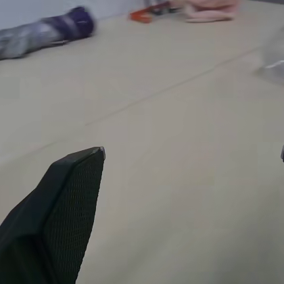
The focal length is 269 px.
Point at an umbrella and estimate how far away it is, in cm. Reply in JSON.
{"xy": [21, 36], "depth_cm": 43.4}
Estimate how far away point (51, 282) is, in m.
0.062
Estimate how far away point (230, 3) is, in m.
0.535
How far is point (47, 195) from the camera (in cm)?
6.4
